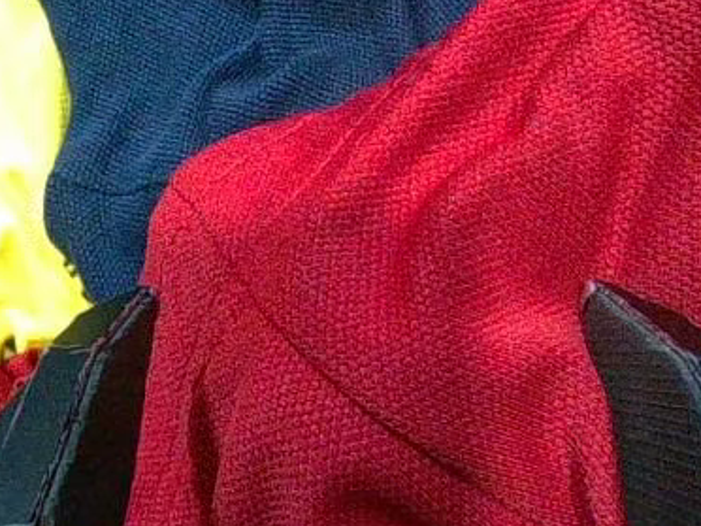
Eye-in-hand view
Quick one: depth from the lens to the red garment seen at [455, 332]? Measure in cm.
It's about 11.4 centimeters away.

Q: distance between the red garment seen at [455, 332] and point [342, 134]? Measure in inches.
roughly 1.6 inches

